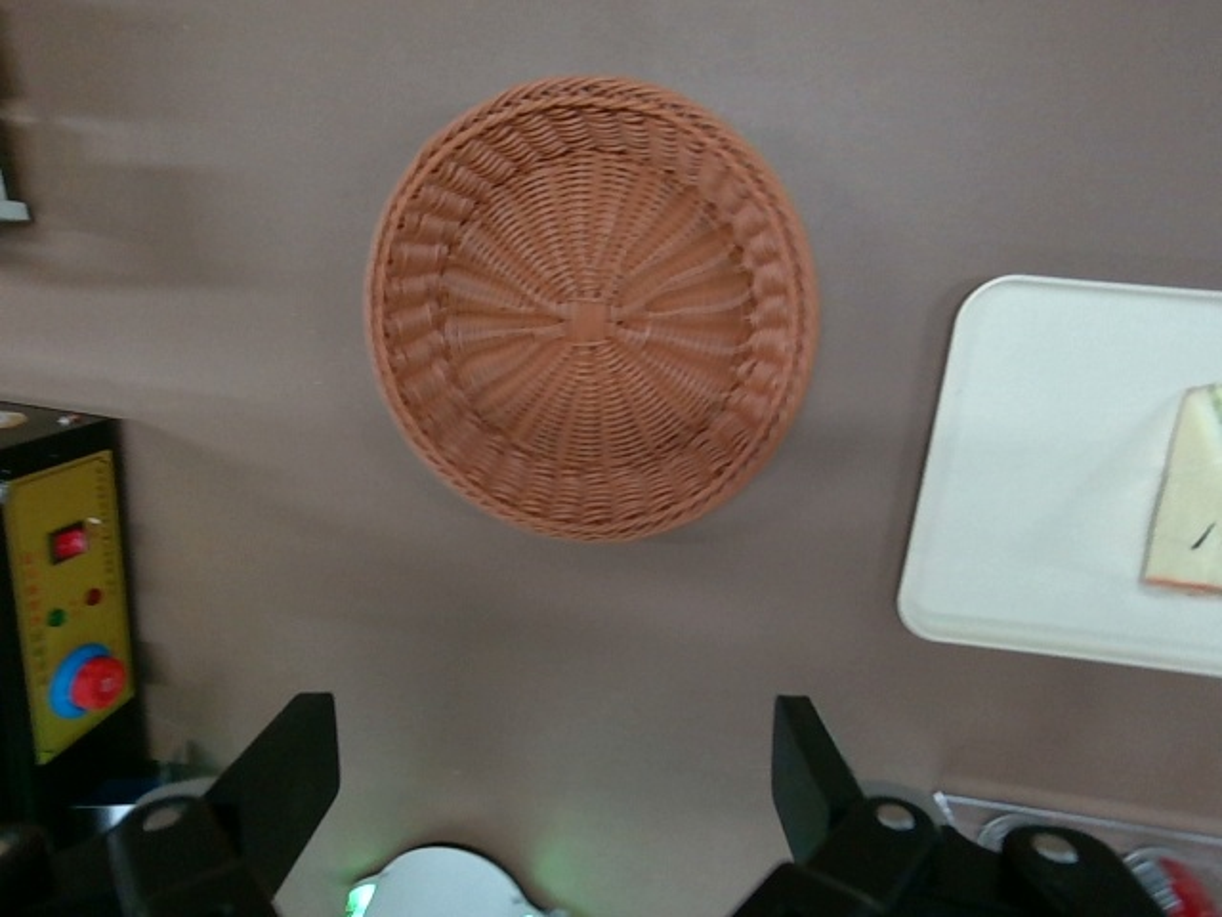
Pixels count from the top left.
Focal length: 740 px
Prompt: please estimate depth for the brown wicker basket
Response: 51.0 cm, roughly.

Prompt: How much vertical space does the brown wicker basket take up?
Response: Its top is 5.8 cm up.

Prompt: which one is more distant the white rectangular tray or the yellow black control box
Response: Farther: the yellow black control box

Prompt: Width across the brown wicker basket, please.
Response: 28.8 cm, roughly.

